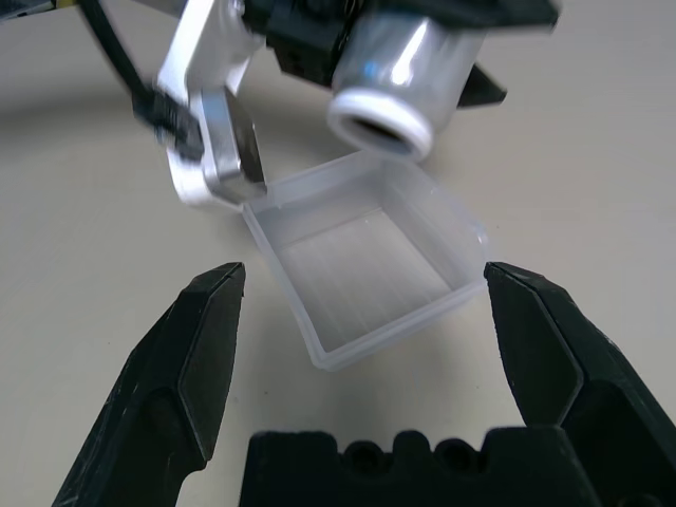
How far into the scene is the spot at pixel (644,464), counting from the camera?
roughly 6.7 cm
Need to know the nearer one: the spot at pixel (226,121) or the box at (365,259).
the spot at pixel (226,121)
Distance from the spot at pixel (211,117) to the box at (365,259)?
roughly 13.1 cm
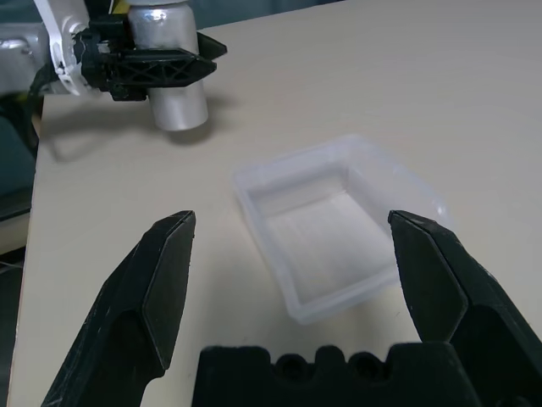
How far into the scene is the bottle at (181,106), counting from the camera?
roughly 32.2 cm
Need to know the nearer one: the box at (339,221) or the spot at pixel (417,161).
the box at (339,221)
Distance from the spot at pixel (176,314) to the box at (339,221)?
roughly 19.4 cm
